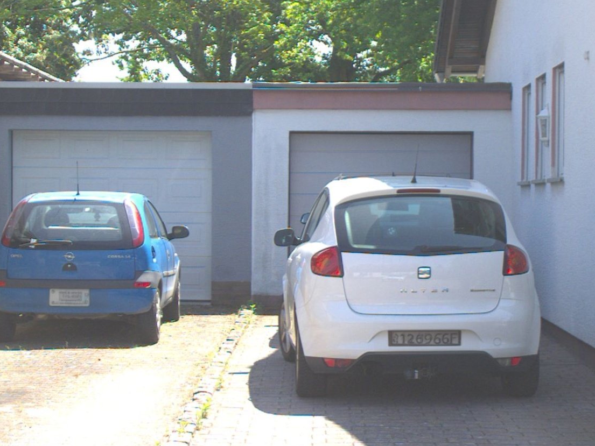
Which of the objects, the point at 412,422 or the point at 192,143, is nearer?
the point at 412,422

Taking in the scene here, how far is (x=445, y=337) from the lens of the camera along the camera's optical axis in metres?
12.7

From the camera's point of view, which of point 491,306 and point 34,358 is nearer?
point 491,306

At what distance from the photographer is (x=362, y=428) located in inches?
468

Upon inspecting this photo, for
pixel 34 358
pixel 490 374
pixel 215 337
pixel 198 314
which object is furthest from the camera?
pixel 198 314

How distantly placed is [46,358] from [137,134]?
6700mm

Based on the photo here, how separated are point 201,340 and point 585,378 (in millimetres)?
4727

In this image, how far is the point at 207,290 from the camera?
22643 mm

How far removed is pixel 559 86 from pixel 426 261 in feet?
23.0

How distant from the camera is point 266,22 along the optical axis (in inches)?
1975

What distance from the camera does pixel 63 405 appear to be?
42.9 ft

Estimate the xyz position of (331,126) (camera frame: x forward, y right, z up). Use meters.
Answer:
(22.23, 0.41, 1.16)

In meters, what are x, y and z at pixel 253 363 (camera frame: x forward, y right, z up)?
(15.88, -0.38, -1.21)

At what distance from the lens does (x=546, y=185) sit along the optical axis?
65.1 feet

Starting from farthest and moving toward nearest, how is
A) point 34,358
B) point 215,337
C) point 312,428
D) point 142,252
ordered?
point 215,337, point 142,252, point 34,358, point 312,428

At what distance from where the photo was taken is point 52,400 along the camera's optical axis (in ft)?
43.7

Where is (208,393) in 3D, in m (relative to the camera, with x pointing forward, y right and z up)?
(13.91, -0.67, -1.28)

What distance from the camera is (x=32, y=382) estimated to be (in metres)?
14.5

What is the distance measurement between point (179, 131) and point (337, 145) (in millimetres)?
1945

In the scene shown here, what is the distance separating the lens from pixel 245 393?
13749 millimetres

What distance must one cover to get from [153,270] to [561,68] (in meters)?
4.66

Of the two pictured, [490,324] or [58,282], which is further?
[58,282]

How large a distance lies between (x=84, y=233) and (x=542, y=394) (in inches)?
226
